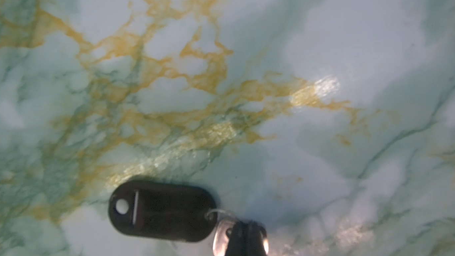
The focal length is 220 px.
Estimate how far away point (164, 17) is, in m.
0.090
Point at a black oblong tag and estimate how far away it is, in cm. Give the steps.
Location: (161, 211)
Edges: (109, 202), (216, 215)
Span in pixels = sqrt((216 - 109)**2 + (215 - 202)**2) = 108 px
Physical span ~ 5.0 cm
Distance = focal length * physical span / span in pixels = 220 * 5.0 / 108 = 10.2 cm
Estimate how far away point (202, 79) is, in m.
0.092
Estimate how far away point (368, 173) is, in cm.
9.1
